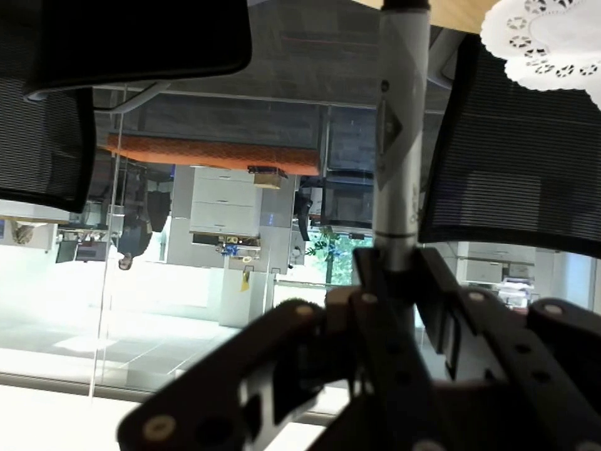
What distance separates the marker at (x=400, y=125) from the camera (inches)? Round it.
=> 6
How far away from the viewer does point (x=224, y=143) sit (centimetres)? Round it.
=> 384
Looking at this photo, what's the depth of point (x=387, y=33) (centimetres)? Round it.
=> 15
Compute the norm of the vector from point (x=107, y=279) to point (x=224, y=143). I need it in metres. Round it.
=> 2.43
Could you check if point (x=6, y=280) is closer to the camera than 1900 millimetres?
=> No
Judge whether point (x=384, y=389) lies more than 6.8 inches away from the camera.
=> No
